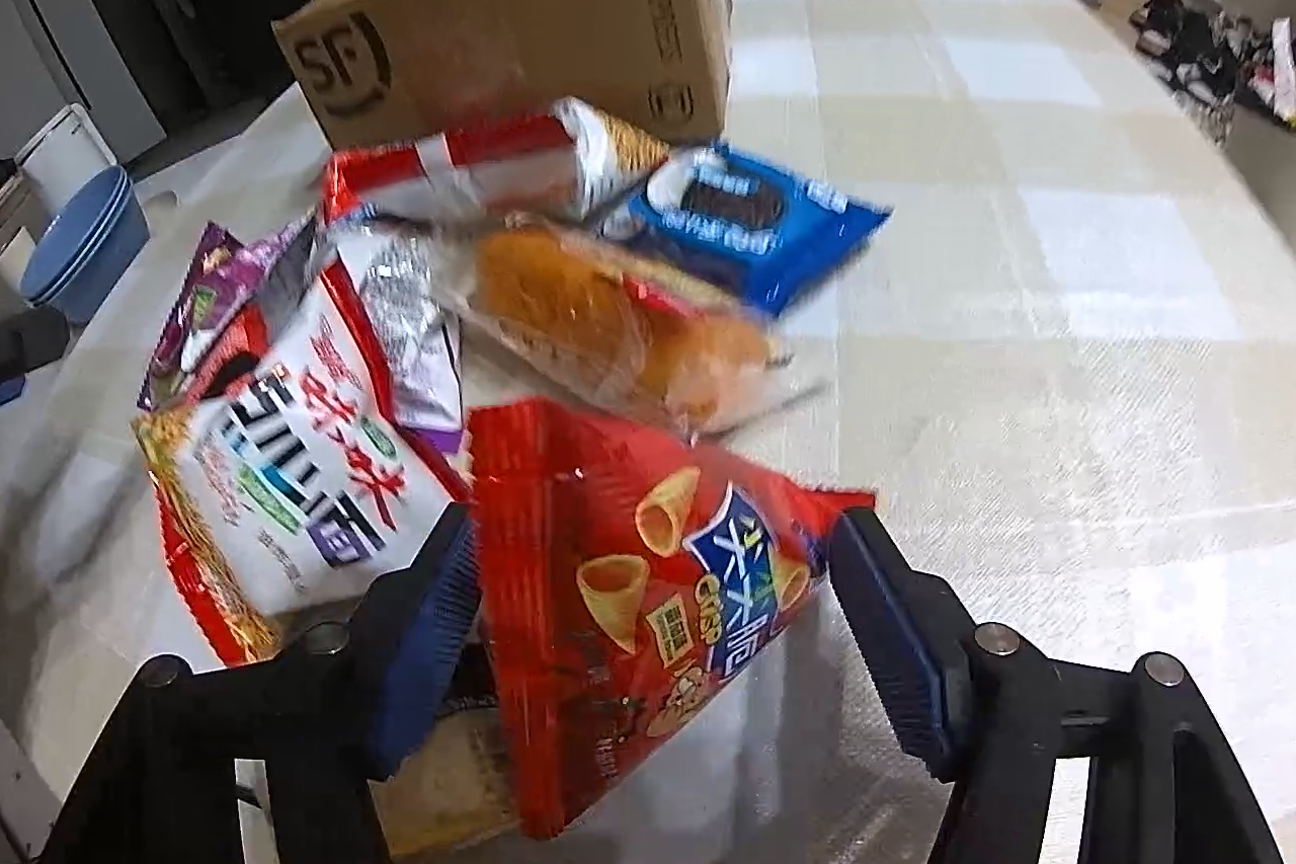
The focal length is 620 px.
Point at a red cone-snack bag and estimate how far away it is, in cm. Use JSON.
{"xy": [642, 562], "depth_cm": 9.1}
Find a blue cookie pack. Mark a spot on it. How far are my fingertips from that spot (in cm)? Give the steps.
Where the fingertips would meet: pixel (663, 531), depth ≈ 12.9 cm
Blue cookie pack: pixel (743, 224), depth ≈ 17.6 cm
Forward = object depth - fingertip depth = 17.6 - 12.9 = 4.7 cm
Right of the fingertips ≈ 2.4 cm
Down from the fingertips ≈ -7.6 cm
Distance = √(forward² + right² + down²) = √(4.7² + 2.4² + (-7.6)²) = 9.3 cm
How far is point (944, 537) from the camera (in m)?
0.13
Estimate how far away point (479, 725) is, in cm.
11.9
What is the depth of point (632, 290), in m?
0.14
